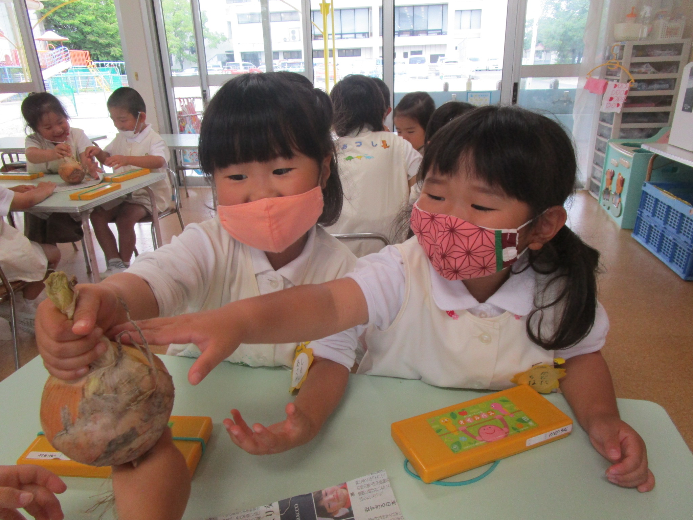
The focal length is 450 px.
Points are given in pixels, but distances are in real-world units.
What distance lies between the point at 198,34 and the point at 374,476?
19.6 feet

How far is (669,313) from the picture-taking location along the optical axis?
2.60 metres

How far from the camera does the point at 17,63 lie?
563 cm

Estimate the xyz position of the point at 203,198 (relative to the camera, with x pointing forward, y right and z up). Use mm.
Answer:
(5359, -1715, 731)

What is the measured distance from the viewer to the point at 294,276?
1.10 m

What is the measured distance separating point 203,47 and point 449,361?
226 inches

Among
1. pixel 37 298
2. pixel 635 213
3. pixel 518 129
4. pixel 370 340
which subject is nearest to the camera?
pixel 518 129

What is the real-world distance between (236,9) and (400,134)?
3678 mm

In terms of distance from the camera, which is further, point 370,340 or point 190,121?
point 190,121

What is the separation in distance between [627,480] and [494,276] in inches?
19.0

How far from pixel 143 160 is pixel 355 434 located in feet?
9.16

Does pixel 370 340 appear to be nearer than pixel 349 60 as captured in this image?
Yes

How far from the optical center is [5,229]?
6.60 ft

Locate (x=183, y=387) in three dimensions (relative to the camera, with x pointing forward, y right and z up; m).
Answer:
(0.93, -0.34, -0.26)

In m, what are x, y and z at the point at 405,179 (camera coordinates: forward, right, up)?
(2.26, 0.30, 0.41)

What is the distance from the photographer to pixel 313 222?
1.04 metres

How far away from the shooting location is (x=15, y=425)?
813 millimetres

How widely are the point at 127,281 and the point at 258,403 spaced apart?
0.34m

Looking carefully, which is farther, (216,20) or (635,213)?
(216,20)

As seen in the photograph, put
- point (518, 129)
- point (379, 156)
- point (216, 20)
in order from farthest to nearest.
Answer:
point (216, 20)
point (379, 156)
point (518, 129)

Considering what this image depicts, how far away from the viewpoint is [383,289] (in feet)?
3.03

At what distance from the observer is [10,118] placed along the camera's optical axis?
606 centimetres

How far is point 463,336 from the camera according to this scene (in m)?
0.96
